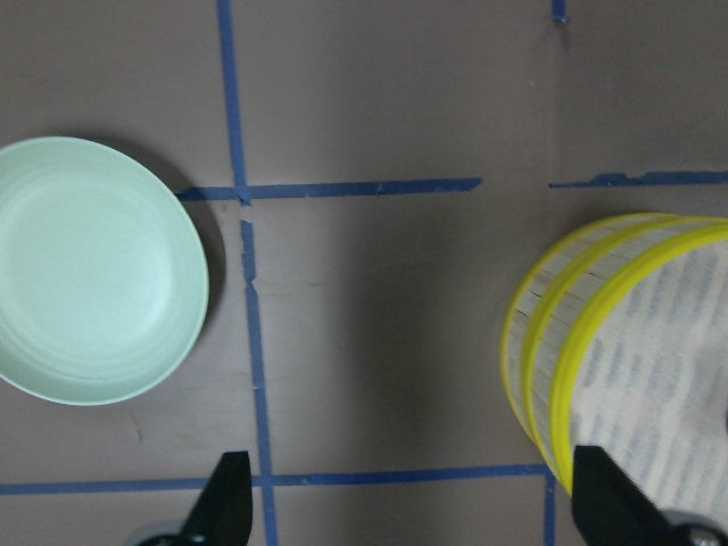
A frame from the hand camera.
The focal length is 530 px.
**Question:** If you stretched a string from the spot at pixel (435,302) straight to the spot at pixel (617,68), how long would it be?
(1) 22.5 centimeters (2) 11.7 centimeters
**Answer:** (1)

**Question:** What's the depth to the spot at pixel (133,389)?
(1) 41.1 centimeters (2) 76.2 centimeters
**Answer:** (1)

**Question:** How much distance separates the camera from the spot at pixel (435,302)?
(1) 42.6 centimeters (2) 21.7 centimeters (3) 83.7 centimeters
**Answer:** (1)

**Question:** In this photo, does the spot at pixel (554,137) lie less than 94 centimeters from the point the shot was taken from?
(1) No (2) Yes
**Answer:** (2)

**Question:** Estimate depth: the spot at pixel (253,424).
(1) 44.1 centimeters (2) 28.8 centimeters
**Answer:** (1)

